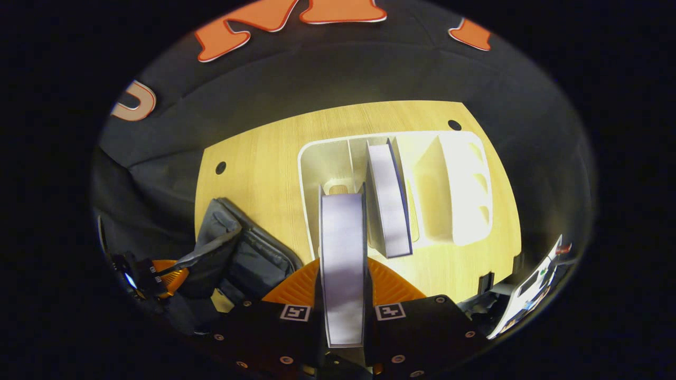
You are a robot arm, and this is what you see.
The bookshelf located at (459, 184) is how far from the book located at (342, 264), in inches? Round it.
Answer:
Roughly 10 inches.
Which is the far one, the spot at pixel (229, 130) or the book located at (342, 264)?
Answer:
The spot at pixel (229, 130).
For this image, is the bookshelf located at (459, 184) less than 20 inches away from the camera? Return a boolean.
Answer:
True
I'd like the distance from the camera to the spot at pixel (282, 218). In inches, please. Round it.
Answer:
Roughly 17 inches.
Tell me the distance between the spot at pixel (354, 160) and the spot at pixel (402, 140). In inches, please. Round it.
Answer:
Roughly 4 inches.
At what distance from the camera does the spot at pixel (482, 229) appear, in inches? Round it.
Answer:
Roughly 9 inches.
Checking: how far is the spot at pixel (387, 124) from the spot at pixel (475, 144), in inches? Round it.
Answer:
Roughly 11 inches.
